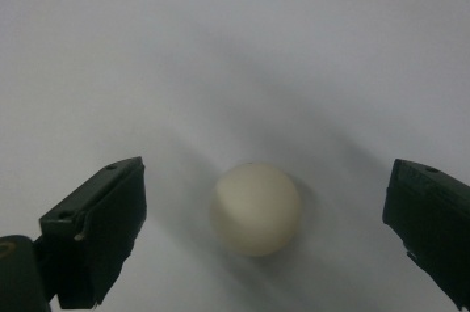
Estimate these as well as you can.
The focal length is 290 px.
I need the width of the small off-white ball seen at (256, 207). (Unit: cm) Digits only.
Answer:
3.9
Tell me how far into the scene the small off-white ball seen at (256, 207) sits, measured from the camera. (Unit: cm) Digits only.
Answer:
11.0
